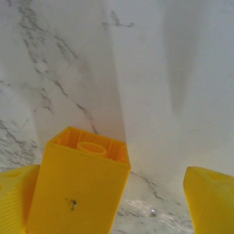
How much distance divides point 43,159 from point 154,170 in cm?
5.9

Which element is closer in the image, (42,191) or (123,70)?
(42,191)

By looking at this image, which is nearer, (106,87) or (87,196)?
(87,196)

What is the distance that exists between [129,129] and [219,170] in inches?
2.06

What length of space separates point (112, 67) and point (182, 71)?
0.112 feet

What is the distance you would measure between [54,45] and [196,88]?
73mm

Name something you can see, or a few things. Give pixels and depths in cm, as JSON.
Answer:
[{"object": "marble table", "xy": [190, 73], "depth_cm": 9.5}, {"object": "yellow lego", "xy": [81, 187], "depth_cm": 6.7}]

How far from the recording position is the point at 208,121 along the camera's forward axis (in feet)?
0.321

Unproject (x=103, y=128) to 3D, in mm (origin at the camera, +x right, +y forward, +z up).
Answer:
(-7, 98, -6)

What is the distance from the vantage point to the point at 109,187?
67mm

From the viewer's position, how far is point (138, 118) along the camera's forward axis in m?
0.098

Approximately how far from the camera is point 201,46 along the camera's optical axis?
0.093 meters

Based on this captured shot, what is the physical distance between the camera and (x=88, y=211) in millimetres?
69

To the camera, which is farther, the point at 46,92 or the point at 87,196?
the point at 46,92

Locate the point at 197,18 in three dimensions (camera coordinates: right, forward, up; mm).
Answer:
(38, 91, 47)

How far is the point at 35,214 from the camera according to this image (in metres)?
0.069

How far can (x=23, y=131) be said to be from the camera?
98 mm

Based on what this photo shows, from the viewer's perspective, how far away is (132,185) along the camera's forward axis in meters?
0.103
